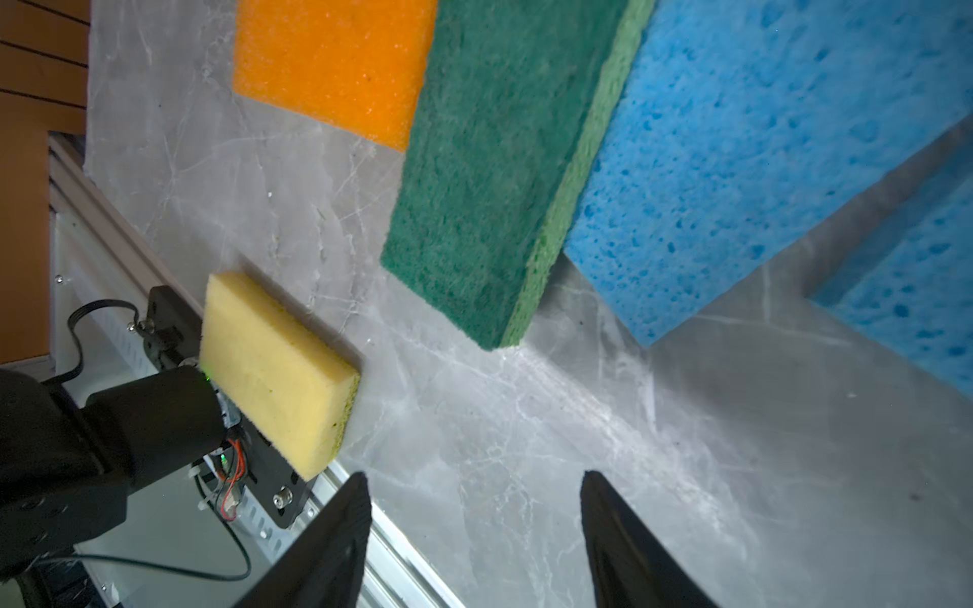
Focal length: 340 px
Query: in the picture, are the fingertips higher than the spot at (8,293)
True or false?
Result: False.
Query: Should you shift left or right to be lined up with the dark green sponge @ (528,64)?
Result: Right, as far as I can tell.
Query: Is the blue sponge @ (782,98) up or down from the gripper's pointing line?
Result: You'd move up.
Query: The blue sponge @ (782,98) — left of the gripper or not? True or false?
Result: False.
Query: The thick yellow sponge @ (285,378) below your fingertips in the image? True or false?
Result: False.
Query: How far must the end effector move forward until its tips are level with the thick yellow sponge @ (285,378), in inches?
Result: That'd be 3.6 in.
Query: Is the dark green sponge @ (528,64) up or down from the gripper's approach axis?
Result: You'd move up.
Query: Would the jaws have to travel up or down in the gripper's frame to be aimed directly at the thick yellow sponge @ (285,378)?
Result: Shift down.
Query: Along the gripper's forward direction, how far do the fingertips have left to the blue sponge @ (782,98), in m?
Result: Something like 0.041 m.
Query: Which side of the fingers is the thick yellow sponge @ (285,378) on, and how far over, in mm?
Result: It's 105 mm left.
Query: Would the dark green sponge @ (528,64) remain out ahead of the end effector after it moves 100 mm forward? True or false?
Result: False.
